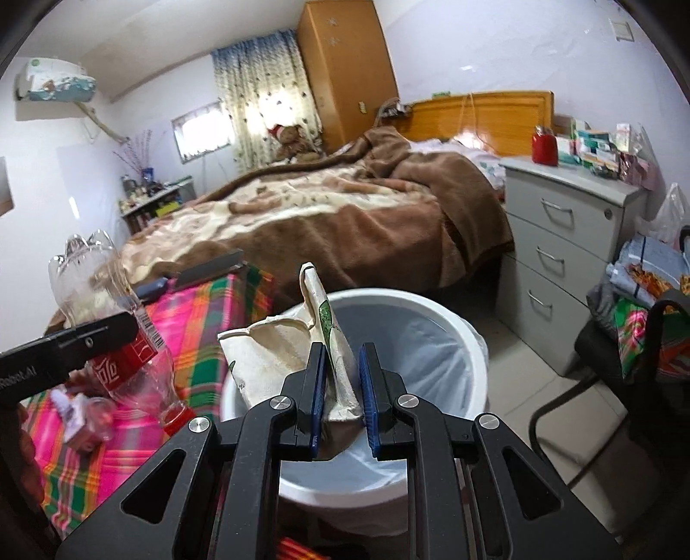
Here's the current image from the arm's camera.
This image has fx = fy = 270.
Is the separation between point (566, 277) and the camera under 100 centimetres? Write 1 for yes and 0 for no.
1

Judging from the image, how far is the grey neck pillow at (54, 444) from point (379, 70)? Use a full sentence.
No grey neck pillow in view, so I can't say.

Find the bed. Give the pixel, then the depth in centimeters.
(346, 206), 71.6 centimetres

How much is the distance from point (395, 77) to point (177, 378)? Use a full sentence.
Measured point to point, point (395, 77) and point (177, 378) are 231.7 centimetres apart.

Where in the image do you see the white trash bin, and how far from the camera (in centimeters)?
(453, 327), 23.4 centimetres

